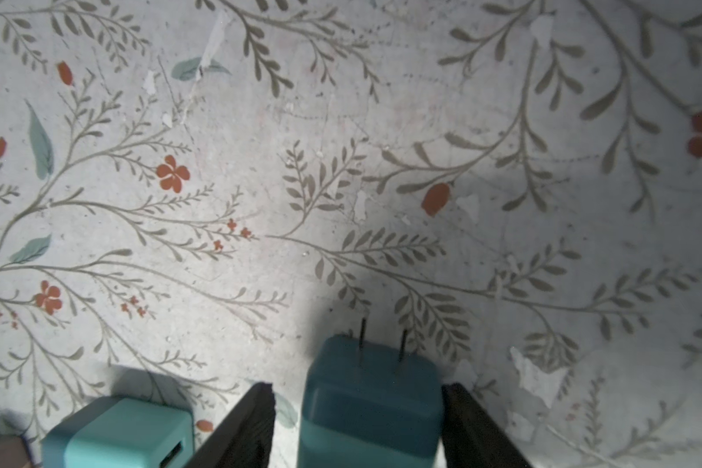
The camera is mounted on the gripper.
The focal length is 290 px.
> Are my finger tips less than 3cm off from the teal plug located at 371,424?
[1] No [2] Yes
2
